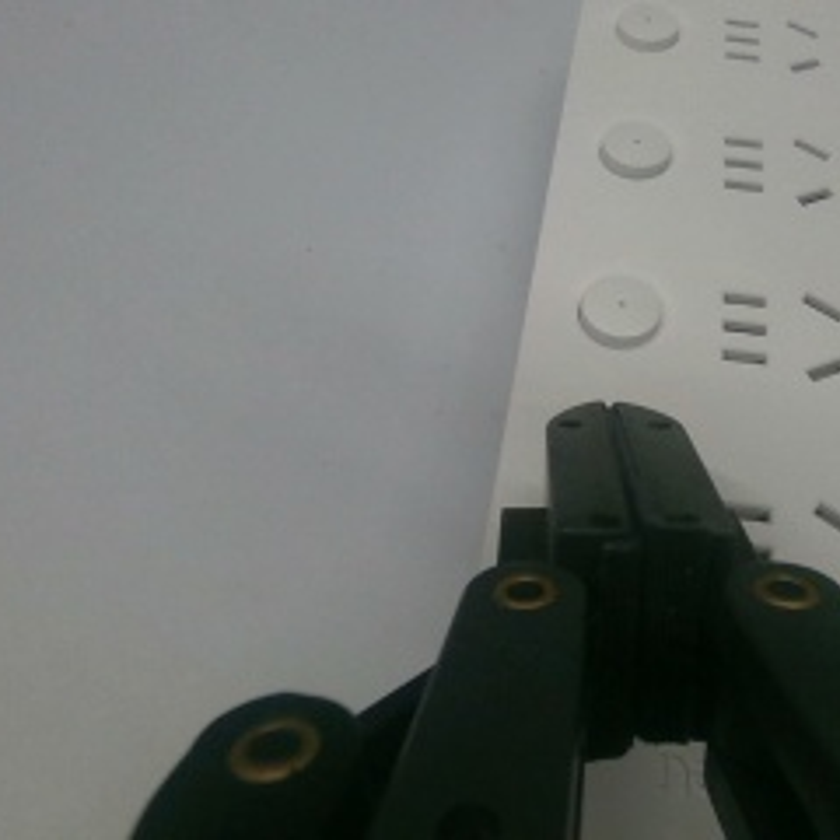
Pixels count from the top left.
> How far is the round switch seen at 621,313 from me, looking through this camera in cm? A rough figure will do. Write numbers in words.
Thirteen centimetres
